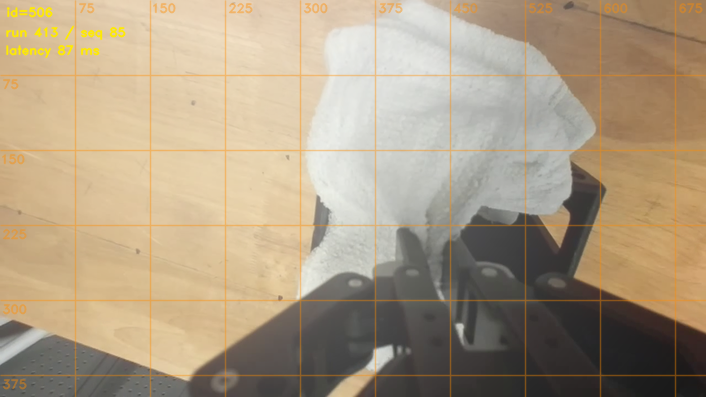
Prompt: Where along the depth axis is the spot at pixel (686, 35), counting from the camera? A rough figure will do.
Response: It's 27 cm away.

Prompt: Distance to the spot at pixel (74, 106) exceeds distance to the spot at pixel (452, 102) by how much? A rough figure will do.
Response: Around 21 cm, I think.

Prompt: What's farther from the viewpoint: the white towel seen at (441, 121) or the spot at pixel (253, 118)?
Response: The spot at pixel (253, 118), I'd say.

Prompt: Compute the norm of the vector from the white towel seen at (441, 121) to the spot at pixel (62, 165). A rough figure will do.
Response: It's about 40 cm.

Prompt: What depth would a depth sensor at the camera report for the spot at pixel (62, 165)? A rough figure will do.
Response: Close to 39 cm.

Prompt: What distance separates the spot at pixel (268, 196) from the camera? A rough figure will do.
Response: Approximately 37 cm.

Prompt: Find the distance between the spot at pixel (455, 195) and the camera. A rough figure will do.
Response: The camera is 16 cm from the spot at pixel (455, 195).

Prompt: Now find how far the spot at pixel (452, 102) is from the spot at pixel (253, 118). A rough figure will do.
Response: About 22 cm apart.

